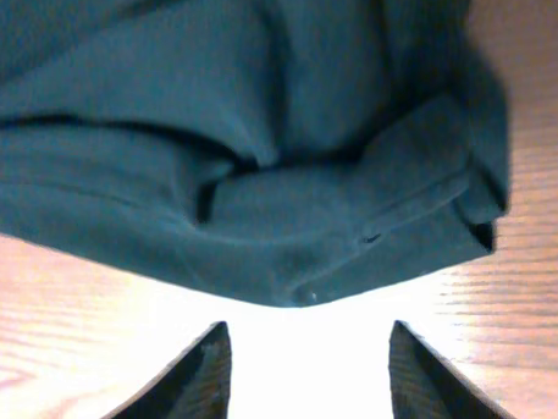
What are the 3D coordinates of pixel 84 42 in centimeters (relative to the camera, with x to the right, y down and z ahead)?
(-9.7, -8.4, 20.4)

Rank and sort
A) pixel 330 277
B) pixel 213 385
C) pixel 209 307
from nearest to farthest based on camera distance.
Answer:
pixel 213 385
pixel 330 277
pixel 209 307

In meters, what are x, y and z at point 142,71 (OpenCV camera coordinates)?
(-0.065, -0.067, 0.195)

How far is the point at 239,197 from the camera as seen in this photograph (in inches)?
7.28

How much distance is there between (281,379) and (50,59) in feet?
0.68

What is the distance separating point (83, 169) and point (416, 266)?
0.18 metres

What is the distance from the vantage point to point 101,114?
21.1 centimetres

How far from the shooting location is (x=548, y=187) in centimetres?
16.0

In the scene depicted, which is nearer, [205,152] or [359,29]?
[359,29]

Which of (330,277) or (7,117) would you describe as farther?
(7,117)

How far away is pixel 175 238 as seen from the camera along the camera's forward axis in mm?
212

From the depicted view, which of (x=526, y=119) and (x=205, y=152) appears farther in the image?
(x=205, y=152)

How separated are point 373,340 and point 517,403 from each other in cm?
7.5

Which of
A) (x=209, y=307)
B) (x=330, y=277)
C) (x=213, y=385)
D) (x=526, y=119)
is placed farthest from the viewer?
(x=209, y=307)

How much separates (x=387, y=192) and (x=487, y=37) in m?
0.08

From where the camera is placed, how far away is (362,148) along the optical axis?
0.17 metres

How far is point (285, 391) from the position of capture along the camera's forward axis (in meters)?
0.22

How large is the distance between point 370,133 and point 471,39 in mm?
57

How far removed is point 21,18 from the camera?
21.6 centimetres

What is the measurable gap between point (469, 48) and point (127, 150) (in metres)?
0.17

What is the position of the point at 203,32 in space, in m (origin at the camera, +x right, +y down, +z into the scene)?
(-0.033, -0.079, 0.178)

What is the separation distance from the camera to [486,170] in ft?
0.54

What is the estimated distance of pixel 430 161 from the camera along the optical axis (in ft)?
0.51
